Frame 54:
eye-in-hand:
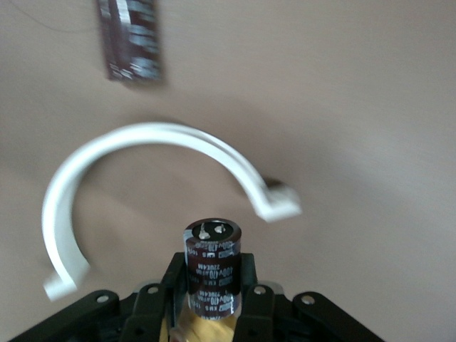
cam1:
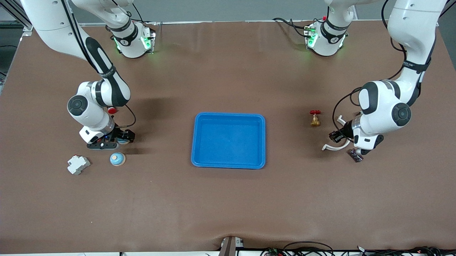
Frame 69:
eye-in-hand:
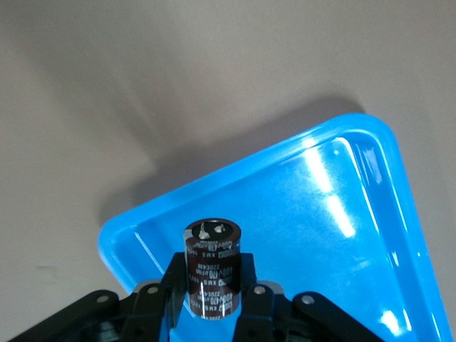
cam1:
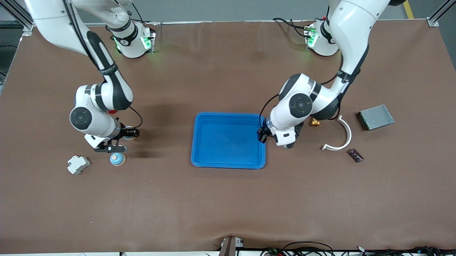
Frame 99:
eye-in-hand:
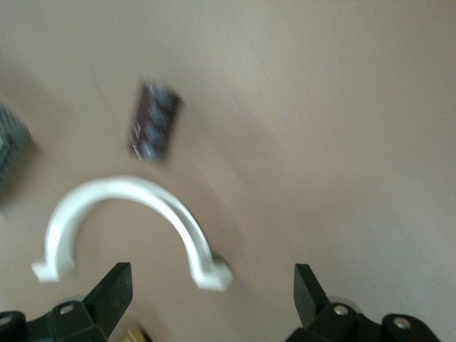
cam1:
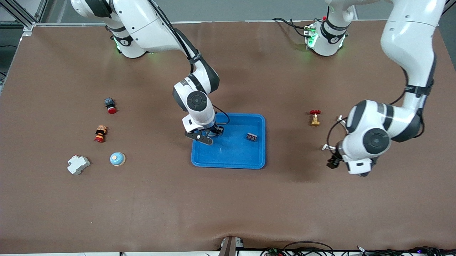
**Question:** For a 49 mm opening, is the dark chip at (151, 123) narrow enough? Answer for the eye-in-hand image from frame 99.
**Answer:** yes

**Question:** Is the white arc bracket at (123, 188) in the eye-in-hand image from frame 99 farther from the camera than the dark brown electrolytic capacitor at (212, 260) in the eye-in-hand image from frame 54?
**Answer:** yes

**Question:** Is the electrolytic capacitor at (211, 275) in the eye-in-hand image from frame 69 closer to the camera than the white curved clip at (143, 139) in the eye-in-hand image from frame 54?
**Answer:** yes

